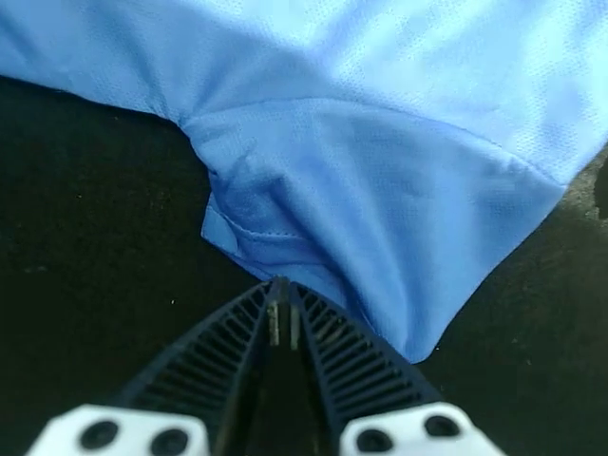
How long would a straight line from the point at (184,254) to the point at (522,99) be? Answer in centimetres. about 14.4 cm
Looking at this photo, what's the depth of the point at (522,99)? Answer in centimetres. about 14.6 cm
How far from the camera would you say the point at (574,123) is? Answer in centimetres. about 14.6 cm
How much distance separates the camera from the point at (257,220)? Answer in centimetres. about 16.1 cm
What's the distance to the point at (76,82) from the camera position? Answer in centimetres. about 15.7 cm
